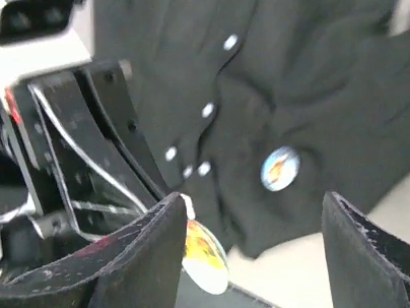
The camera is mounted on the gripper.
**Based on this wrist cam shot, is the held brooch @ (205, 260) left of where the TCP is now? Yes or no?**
yes

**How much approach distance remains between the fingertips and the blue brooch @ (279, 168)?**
15.7 cm

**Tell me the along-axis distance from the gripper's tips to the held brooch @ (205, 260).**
0.6 cm

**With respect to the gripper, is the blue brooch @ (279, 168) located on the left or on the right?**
right

